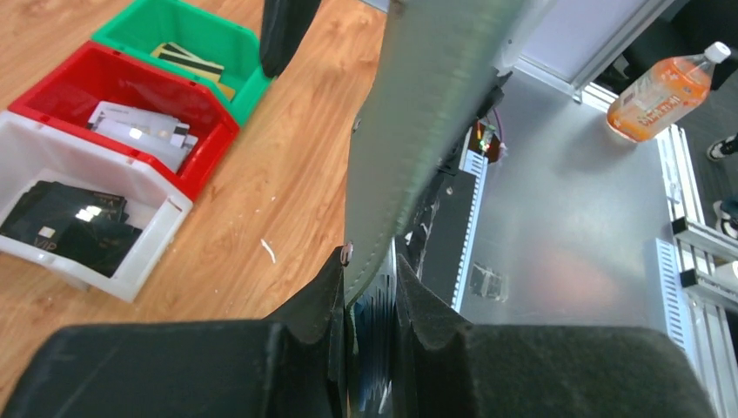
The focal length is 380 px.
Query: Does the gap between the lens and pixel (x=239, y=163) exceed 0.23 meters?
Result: Yes
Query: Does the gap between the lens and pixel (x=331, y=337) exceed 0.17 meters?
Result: No
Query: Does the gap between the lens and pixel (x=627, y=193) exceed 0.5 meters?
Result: Yes
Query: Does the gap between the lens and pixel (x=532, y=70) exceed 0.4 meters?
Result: Yes
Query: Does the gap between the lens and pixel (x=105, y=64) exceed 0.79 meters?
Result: No
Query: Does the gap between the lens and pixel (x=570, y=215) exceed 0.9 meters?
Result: No
